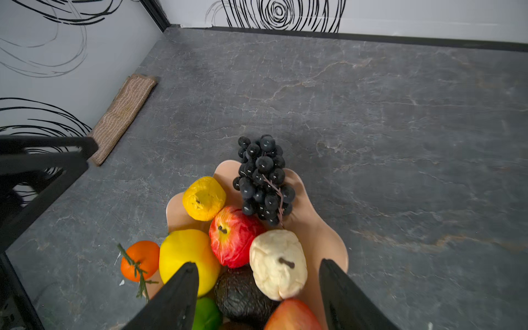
the on-screen vertical direction for getting the small yellow fruit near [204, 196] to the avocado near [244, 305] is down
Sliding the fruit bowl near [321, 242] over to the avocado would move it in the image in this vertical direction: down.
Which way the apple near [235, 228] moves to reach the fruit bowl near [321, 242], left or right in the image: right.
